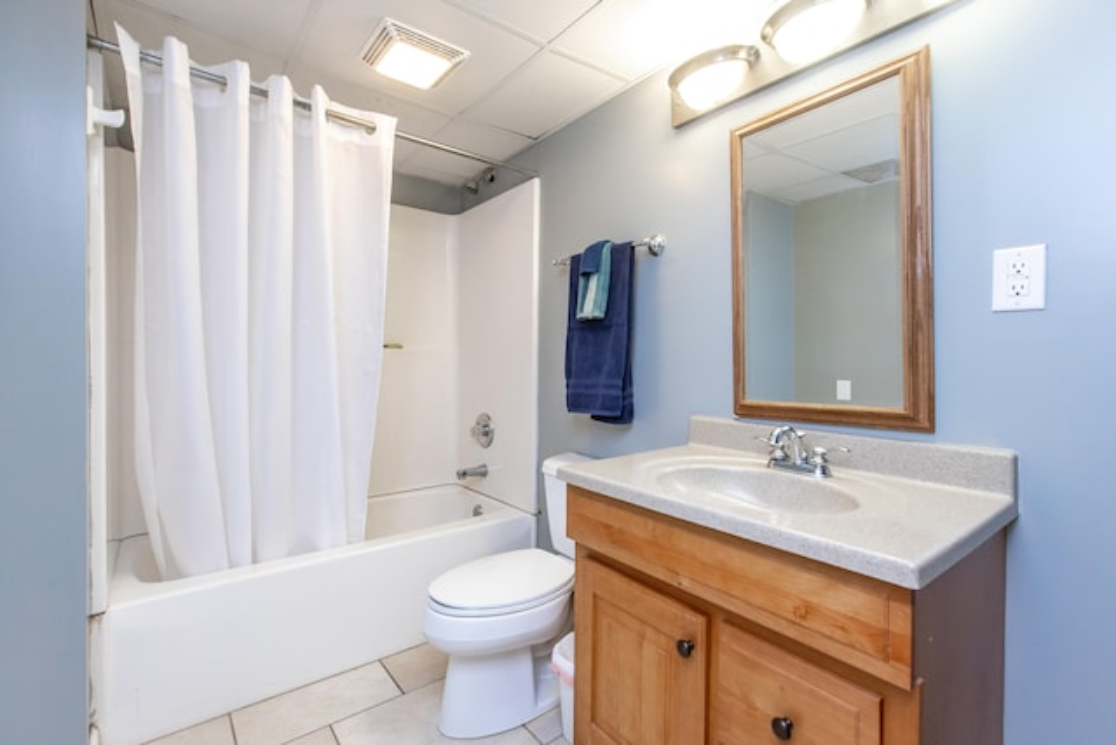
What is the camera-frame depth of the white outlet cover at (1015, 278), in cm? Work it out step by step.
Edge pixels: (1018, 246), (1018, 311)
Physical span across the line of sight: about 12.8 cm
Apparent span = 311 - 246 = 65 px
Focal length: about 500 px
Distance = focal length * physical span / apparent span = 500 * 12.8 / 65 = 98.5 cm
